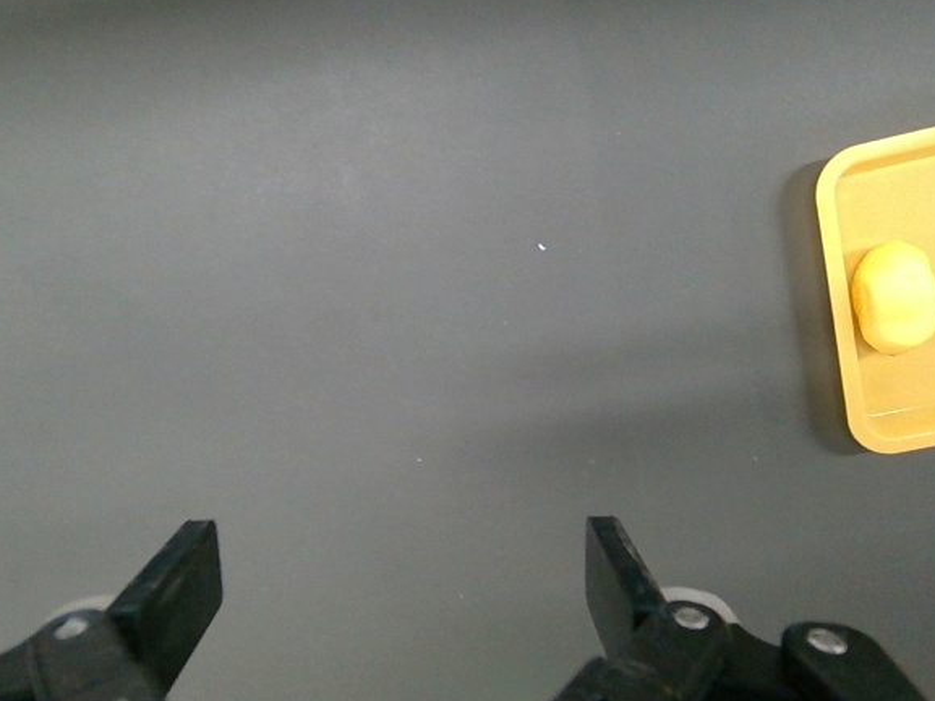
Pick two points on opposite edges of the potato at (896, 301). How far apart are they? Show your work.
Real size ≈ 8.7 cm
Opposite edges: (879, 245), (911, 349)
Apparent size = √((911 - 879)² + (349 - 245)²) = 109 px
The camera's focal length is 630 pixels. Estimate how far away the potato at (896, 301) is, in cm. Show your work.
Distance from the camera = focal length · real size / apparent size = 630 · 8.7 / 109 = 50.3 cm
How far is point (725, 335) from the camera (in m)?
0.55
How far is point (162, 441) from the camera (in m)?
0.60
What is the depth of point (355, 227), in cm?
55.7
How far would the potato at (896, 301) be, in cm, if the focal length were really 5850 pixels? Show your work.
Distance from the camera = focal length · real size / apparent size = 5850 · 8.7 / 109 = 466.9 cm
